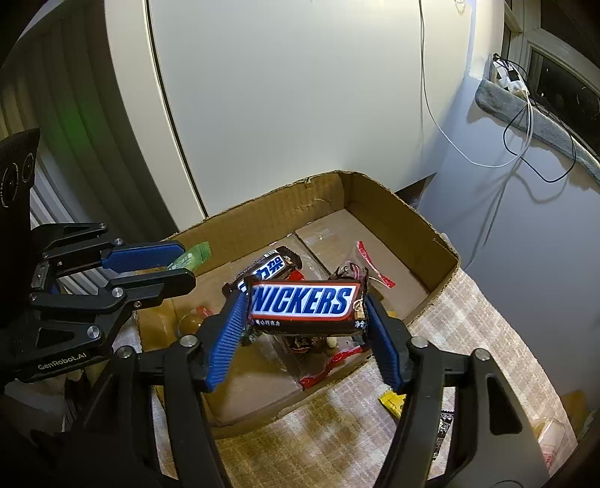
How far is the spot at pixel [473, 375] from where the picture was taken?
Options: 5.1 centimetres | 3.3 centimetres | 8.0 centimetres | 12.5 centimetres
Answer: 5.1 centimetres
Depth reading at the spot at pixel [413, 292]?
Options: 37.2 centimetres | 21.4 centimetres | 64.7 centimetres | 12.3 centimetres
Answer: 21.4 centimetres
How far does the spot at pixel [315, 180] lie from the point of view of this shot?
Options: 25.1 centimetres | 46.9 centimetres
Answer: 25.1 centimetres
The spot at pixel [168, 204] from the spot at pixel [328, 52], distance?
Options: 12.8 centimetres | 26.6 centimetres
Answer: 26.6 centimetres
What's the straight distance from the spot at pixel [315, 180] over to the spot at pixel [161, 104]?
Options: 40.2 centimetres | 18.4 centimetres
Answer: 18.4 centimetres
